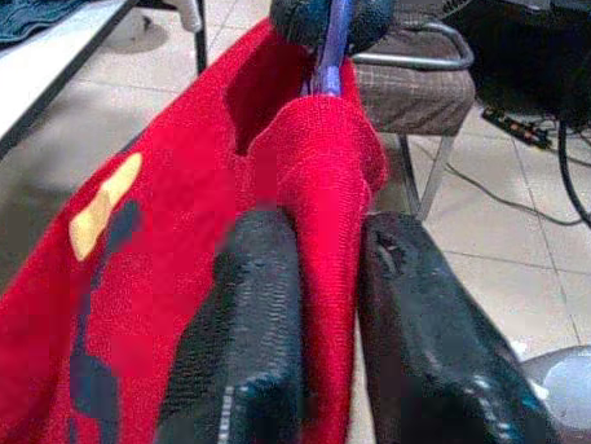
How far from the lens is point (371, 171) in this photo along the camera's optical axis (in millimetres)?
105

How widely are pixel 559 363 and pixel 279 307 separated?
0.358m

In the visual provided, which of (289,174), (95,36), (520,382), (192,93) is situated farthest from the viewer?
(95,36)

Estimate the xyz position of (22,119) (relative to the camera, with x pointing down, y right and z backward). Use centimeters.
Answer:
(-8.1, -21.7, -41.2)

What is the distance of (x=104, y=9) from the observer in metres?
0.558

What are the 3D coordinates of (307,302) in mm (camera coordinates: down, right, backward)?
(11, 2, -74)

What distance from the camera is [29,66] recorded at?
0.460 meters

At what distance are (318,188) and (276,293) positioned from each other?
2.3 cm

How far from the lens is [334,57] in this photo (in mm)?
113

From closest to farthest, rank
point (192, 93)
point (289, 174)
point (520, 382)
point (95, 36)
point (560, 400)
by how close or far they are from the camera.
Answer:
point (520, 382)
point (289, 174)
point (192, 93)
point (560, 400)
point (95, 36)

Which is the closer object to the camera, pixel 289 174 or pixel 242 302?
pixel 242 302

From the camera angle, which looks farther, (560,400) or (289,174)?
(560,400)

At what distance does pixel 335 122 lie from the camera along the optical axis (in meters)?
0.096

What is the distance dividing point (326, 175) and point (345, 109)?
1.9cm

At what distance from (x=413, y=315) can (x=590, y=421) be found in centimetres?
33.5

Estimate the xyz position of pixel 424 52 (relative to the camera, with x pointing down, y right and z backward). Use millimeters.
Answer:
(-381, 294, -1176)

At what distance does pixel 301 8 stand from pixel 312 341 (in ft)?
0.243

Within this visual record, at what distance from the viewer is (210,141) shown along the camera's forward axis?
0.171 metres

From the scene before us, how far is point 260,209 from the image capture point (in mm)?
85

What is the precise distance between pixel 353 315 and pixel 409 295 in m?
0.011

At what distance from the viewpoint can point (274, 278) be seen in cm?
6.9

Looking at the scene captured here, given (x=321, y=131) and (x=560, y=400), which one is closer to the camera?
(x=321, y=131)

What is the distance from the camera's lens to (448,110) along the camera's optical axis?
3.791 feet
